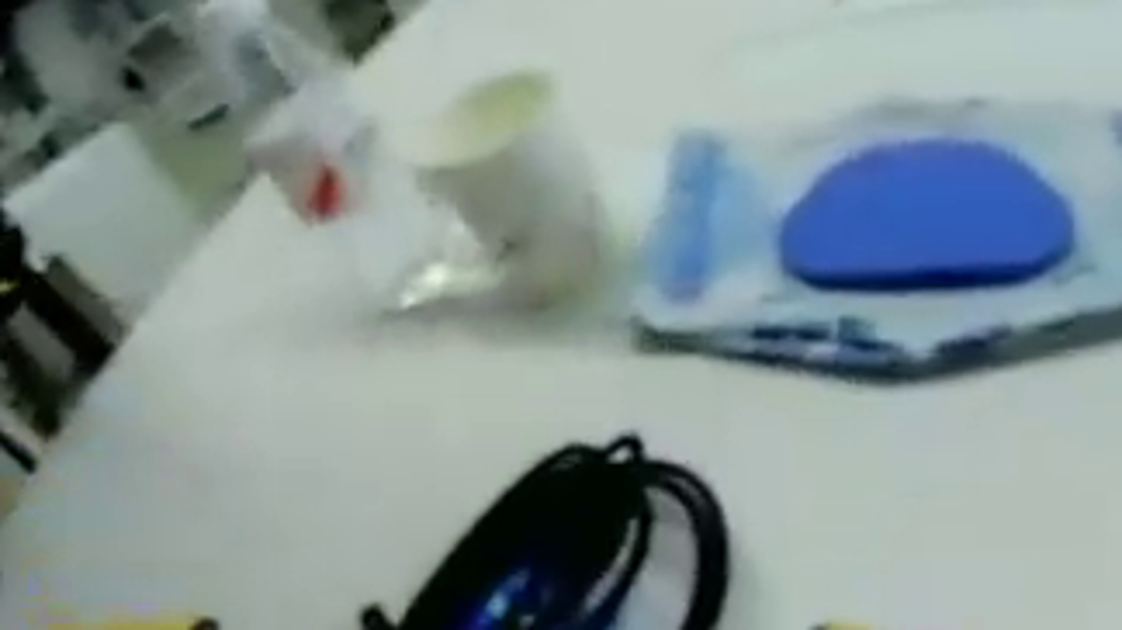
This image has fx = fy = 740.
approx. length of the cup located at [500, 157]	10 cm
